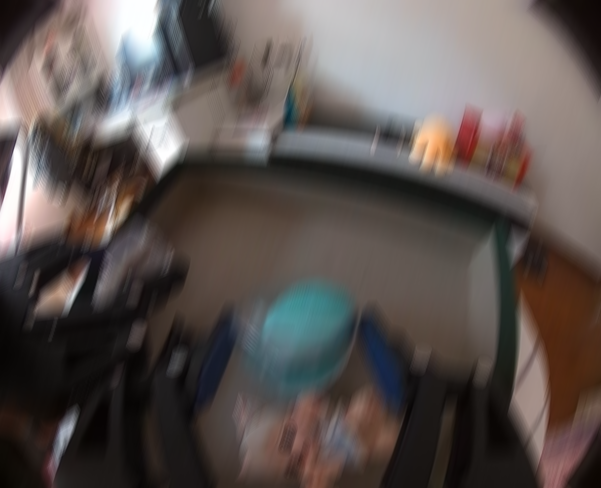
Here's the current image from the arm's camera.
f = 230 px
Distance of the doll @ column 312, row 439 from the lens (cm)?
8.0 cm.
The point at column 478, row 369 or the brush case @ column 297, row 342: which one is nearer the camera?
The point at column 478, row 369.
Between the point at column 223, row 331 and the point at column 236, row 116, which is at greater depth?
The point at column 236, row 116.
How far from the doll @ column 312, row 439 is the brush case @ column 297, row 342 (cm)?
4.9 cm.
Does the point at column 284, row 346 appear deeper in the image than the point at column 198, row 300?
No.
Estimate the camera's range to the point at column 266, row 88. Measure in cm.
95.1 cm.
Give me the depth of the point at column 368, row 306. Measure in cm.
14.8 cm.
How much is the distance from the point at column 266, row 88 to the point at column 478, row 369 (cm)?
129.3 cm.
